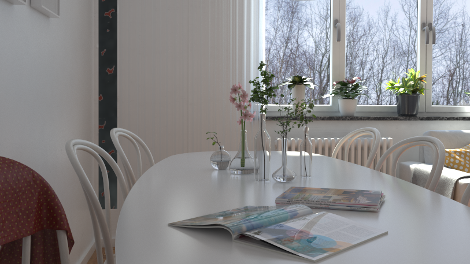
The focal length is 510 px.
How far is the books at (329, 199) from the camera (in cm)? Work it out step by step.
Endpoints: (278, 196), (382, 201)
Actual size: about 28.7 cm
Apparent size = sqrt((382 - 278)^2 + (201 - 196)^2) = 104 px
Depth = focal length * actual size / apparent size = 510 * 28.7 / 104 = 140.7 cm
